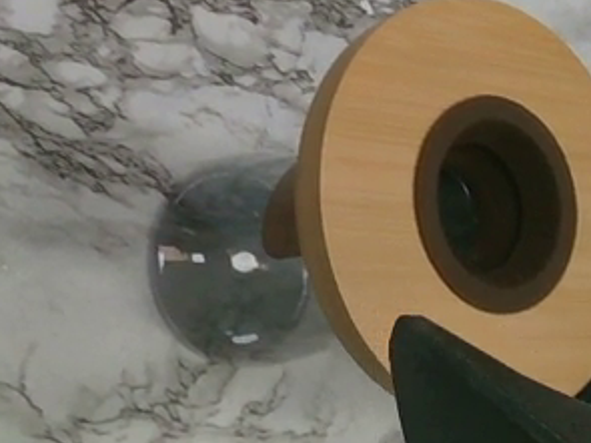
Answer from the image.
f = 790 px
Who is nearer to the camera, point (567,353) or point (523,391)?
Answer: Point (523,391).
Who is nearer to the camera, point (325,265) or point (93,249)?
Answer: Point (325,265).
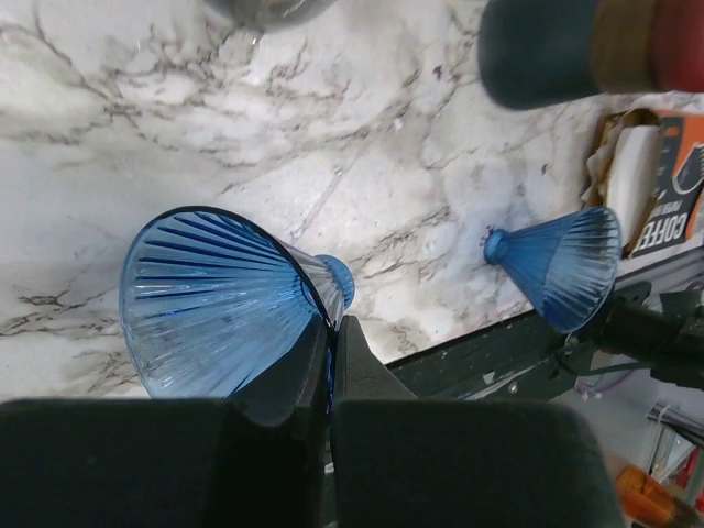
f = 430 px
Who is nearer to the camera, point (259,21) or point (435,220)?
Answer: Point (259,21).
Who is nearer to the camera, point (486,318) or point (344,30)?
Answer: Point (344,30).
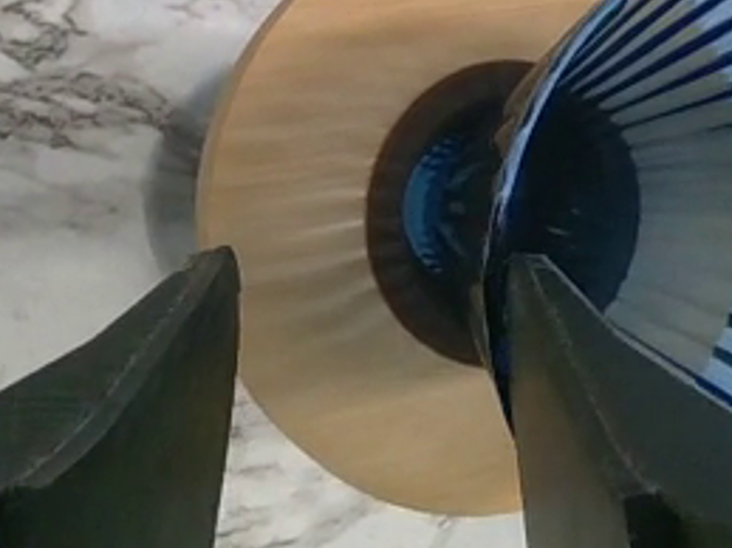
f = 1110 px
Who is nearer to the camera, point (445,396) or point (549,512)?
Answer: Point (549,512).
